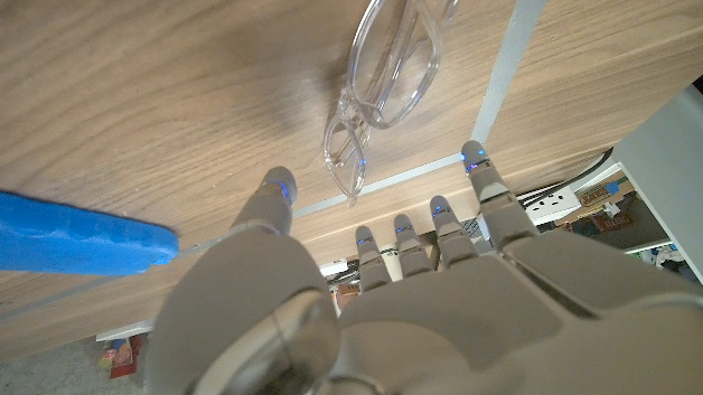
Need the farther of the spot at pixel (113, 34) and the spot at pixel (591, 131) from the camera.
the spot at pixel (591, 131)
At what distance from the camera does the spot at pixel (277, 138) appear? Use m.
around 0.184 m
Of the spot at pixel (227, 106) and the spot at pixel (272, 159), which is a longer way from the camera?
the spot at pixel (272, 159)
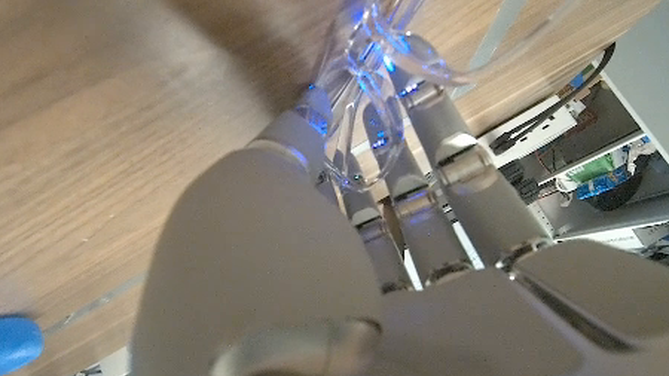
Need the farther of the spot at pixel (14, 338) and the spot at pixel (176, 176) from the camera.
the spot at pixel (14, 338)
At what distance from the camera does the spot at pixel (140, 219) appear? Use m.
around 0.164 m
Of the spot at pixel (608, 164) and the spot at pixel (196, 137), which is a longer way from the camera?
the spot at pixel (608, 164)
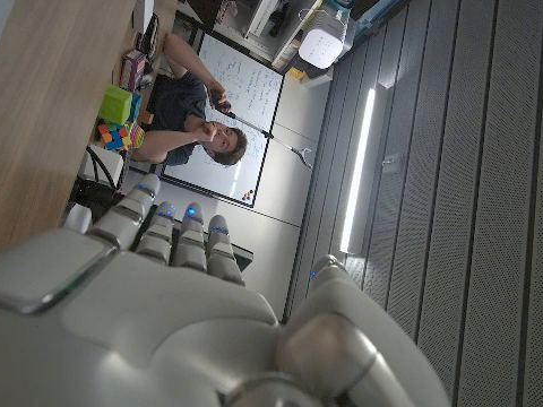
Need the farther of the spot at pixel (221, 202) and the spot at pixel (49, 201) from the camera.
the spot at pixel (221, 202)
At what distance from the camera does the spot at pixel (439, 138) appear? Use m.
around 1.633 m
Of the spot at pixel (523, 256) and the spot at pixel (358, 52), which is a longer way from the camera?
the spot at pixel (358, 52)
